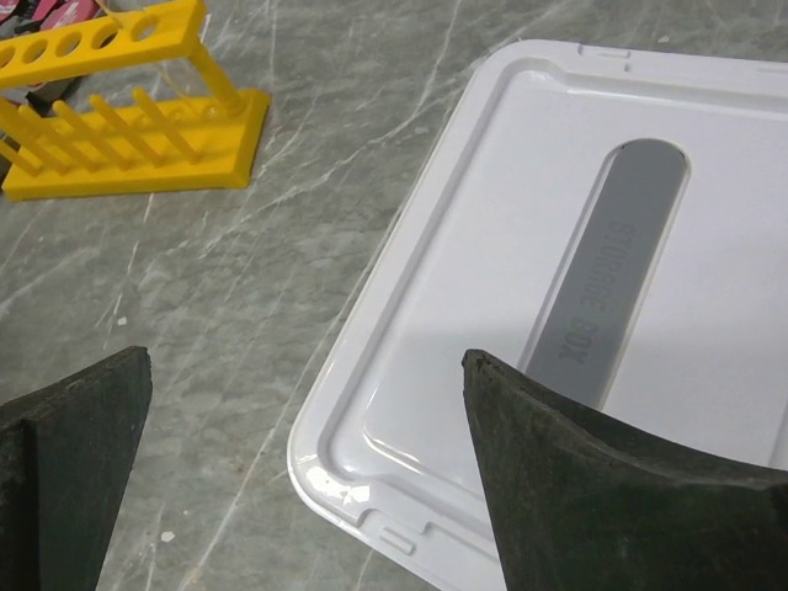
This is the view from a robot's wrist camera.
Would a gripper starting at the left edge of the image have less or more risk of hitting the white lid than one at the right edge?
less
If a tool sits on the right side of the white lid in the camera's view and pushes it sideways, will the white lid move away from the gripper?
no
